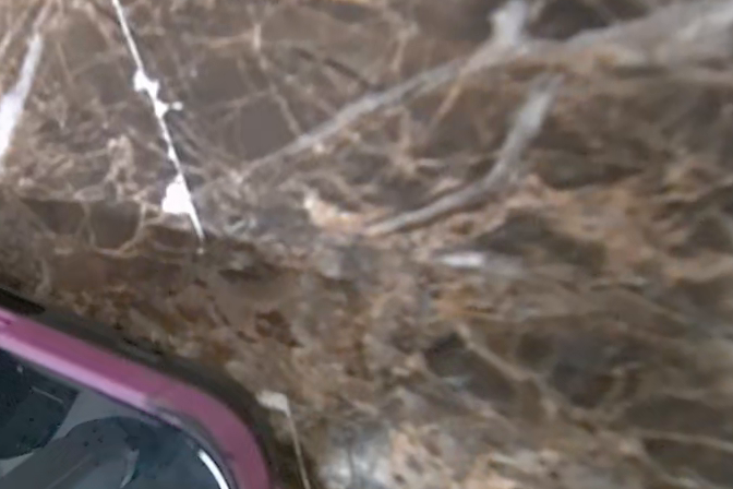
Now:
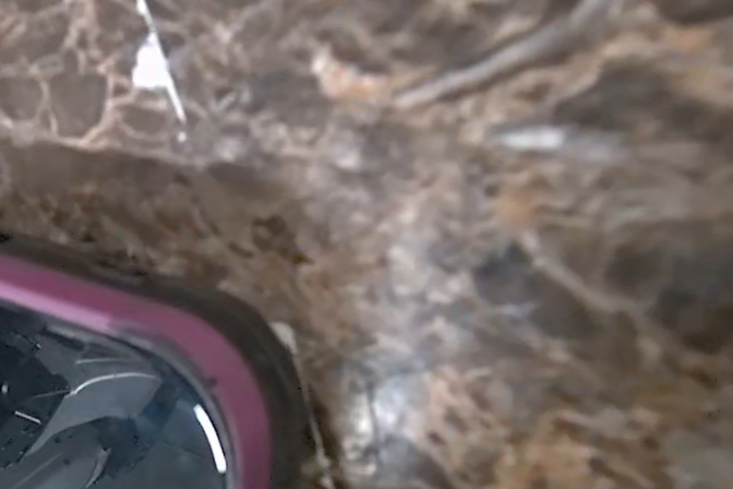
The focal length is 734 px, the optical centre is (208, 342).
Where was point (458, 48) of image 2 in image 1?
[409, 196]
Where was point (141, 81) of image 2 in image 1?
[168, 208]
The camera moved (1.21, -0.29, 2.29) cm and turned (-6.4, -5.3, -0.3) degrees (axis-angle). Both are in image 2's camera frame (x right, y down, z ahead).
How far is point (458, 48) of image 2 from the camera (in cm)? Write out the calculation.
Match in image 1: (409, 196)
Lens distortion: small, but non-square pixels can throw off triangulation
Depth by eye ≈ 6.6 cm
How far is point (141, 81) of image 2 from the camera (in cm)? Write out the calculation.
Match in image 1: (168, 208)
Lens distortion: small, but non-square pixels can throw off triangulation
Depth by eye ≈ 8.4 cm
